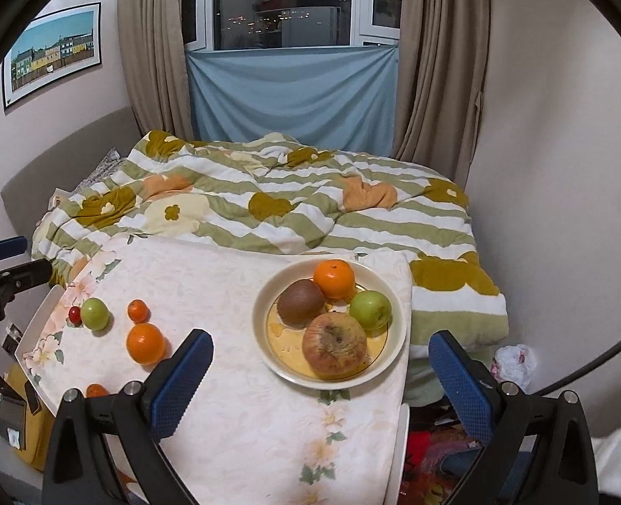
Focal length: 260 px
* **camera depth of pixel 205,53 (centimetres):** 116.4
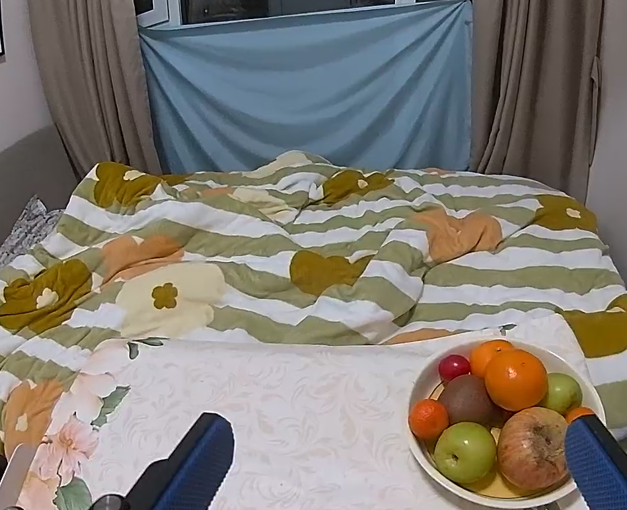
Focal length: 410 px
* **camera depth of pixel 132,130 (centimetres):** 150.2
